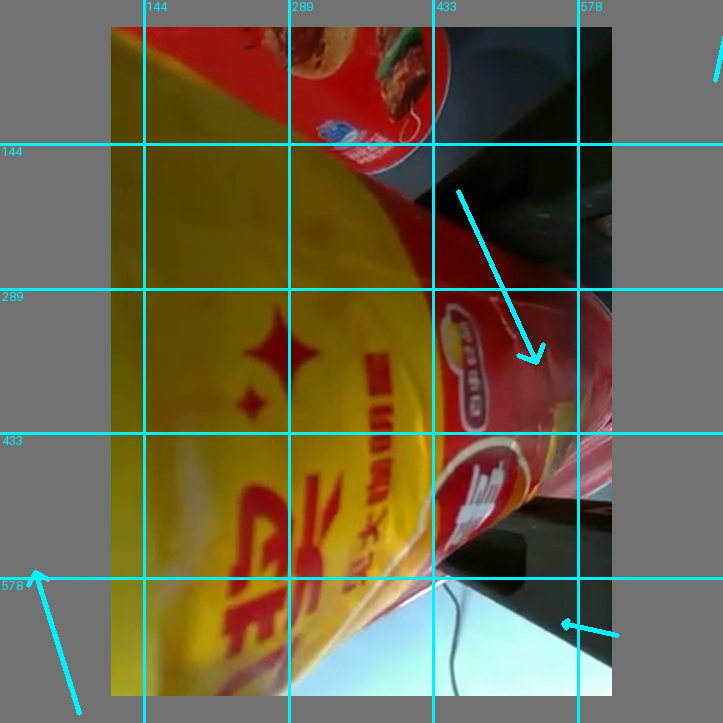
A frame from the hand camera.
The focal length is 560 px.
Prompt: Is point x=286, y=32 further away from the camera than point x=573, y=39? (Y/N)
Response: N

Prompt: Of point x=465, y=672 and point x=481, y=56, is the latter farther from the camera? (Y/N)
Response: N

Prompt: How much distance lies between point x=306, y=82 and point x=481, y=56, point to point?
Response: approximately 3.1 inches

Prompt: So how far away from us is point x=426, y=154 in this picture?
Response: approximately 9.1 inches

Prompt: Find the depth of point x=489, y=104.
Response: approximately 8.6 inches

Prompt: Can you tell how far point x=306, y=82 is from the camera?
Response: approximately 7.0 inches

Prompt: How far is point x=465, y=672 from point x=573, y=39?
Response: approximately 47.7 inches

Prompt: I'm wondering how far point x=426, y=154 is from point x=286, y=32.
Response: approximately 3.4 inches

